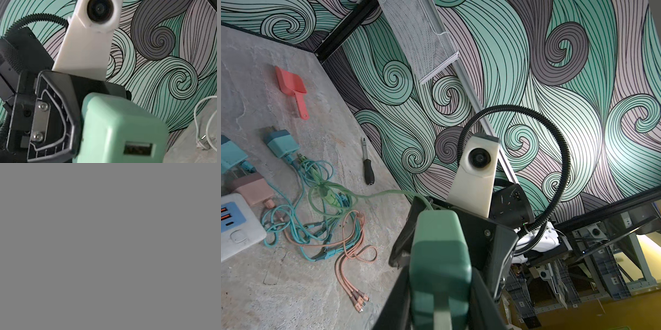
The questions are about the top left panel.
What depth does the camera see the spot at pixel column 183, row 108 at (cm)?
74.6 cm or so.
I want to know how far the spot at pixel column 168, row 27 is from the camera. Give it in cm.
About 72.5 cm from the camera.
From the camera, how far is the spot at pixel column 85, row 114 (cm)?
It's roughly 10.9 cm from the lens.
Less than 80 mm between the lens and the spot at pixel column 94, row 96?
No
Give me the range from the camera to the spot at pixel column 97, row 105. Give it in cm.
The depth is 10.0 cm.
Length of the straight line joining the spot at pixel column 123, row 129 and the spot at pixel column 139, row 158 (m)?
I'd say 0.012 m.
